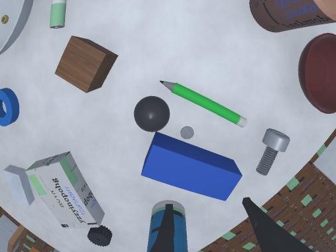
Give me the range from the camera to the can at (302, 0). Give it in centimetres.
It's 10.3 centimeters away.
distance camera the bottle at (178, 239)
Give it in centimetres.
Estimated at 21.8 centimeters.
Length of the straight line joining the ball at (152, 114) and the block at (190, 168)? Give it in centimetres.
About 7.9 centimeters, straight-line.
